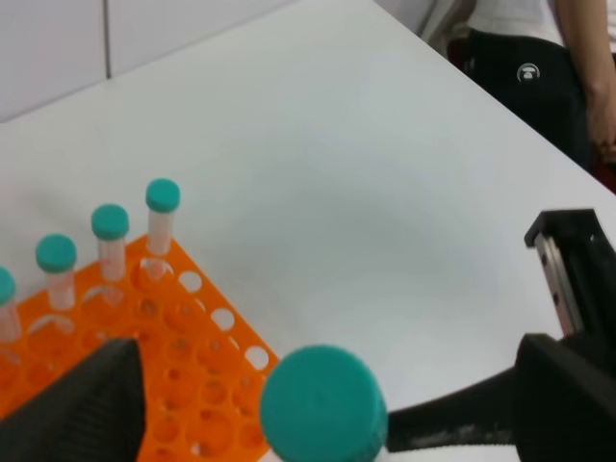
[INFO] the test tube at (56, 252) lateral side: left
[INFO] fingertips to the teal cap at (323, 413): 0.04 m
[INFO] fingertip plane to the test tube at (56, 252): 0.18 m
